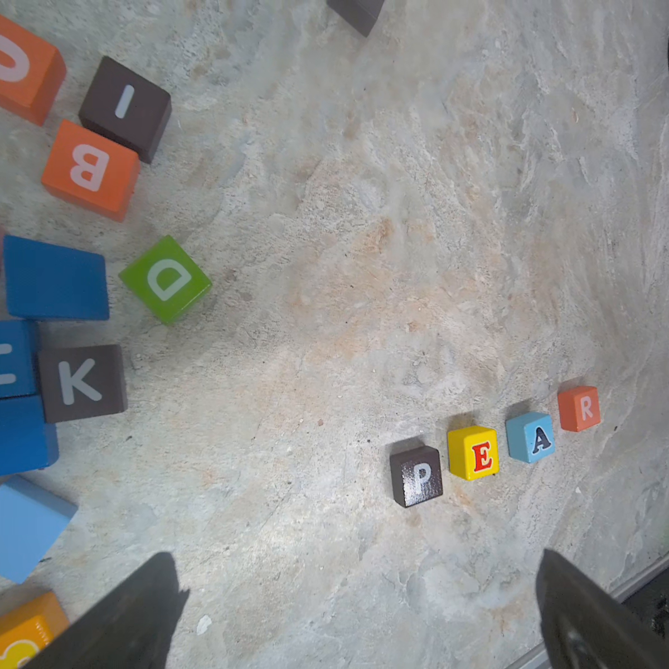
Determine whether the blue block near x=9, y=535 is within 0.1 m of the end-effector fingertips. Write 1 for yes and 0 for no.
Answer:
0
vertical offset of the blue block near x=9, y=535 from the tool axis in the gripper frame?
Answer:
0.044 m down
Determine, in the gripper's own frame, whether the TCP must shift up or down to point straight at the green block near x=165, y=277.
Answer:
up
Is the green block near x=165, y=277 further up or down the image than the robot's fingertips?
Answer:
up
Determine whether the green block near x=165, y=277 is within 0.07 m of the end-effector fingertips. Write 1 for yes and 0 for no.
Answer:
0
